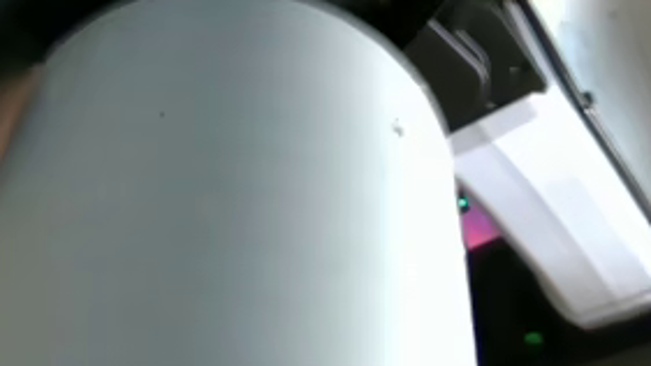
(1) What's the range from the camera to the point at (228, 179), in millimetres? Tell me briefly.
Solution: Estimated at 84 millimeters.
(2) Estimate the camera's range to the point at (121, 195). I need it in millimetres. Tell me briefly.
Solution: 82 millimeters.
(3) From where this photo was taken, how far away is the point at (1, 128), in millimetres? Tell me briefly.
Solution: About 681 millimeters from the camera.
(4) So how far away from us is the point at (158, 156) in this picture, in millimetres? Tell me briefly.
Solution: Estimated at 85 millimeters.
